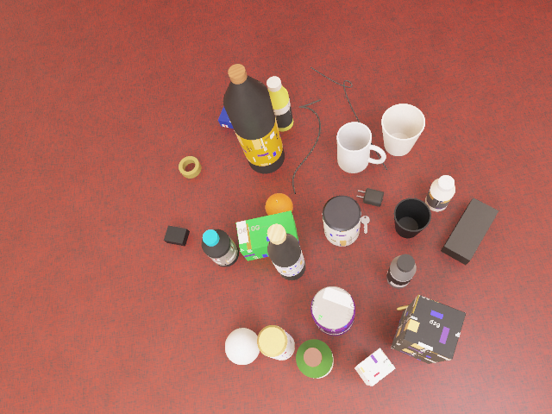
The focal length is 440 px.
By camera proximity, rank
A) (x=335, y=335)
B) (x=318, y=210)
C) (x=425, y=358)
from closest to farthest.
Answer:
(x=425, y=358), (x=335, y=335), (x=318, y=210)

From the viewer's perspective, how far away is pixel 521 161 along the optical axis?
934 millimetres

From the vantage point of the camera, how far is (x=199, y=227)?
0.986 m

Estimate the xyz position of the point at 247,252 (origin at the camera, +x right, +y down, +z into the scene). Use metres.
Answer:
(-0.059, 0.092, 0.883)

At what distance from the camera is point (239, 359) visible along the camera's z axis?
81.2 cm

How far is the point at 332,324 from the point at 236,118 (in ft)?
1.340

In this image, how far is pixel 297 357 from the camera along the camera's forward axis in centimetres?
75.7

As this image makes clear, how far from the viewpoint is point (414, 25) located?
3.626 feet

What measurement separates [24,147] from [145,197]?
0.389 meters

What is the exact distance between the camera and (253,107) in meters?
0.786

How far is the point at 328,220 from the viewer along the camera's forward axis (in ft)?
2.730

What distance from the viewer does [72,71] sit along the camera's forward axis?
1.215m

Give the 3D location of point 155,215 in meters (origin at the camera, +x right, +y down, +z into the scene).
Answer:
(-0.280, 0.019, 1.013)

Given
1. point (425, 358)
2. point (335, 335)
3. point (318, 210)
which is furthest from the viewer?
point (318, 210)

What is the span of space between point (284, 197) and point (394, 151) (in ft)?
0.868

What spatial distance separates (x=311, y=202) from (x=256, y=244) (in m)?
0.176

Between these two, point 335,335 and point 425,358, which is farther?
point 335,335

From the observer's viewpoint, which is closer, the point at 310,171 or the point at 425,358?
the point at 425,358

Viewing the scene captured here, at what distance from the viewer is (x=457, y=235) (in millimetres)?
861

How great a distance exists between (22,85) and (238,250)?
2.663 ft

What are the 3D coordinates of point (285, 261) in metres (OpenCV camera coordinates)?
(0.018, 0.098, 0.778)

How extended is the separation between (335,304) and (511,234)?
405 millimetres
